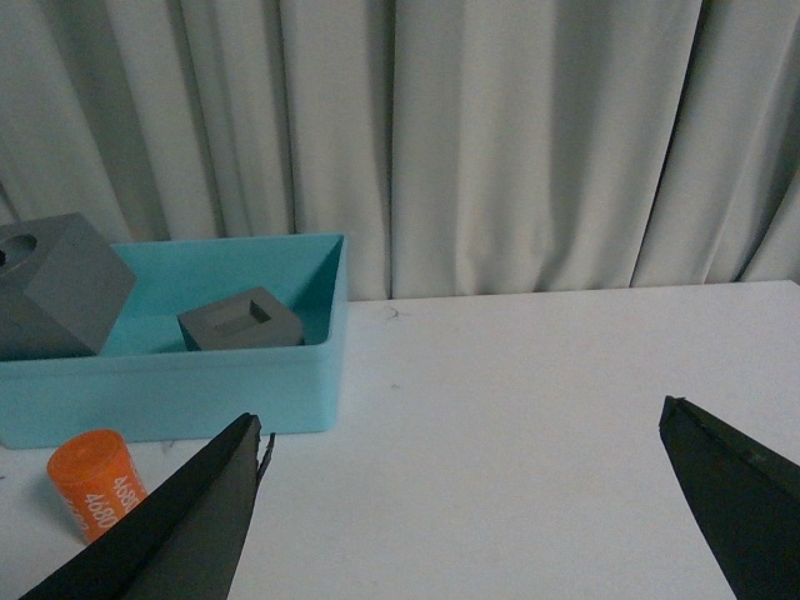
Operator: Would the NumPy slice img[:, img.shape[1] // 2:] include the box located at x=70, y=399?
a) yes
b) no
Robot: b) no
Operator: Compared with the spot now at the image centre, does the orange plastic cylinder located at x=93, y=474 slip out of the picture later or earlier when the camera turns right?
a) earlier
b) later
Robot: a) earlier
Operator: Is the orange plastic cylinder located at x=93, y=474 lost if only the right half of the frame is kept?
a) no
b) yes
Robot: b) yes
